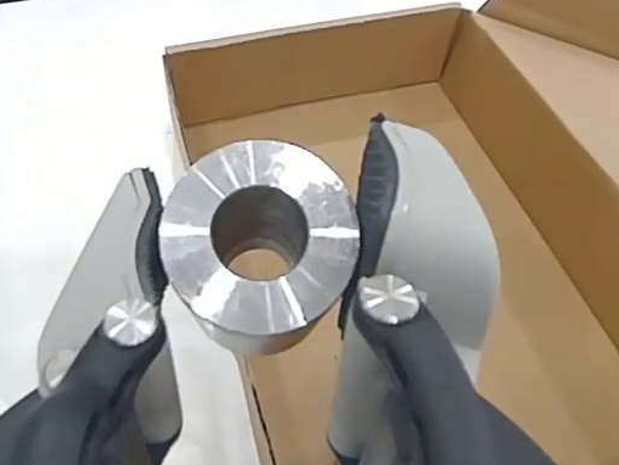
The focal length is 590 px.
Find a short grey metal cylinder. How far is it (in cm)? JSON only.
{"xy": [291, 180], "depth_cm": 11.5}
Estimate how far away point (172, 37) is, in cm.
47.1
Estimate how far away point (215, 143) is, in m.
0.40
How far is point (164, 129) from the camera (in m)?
0.41
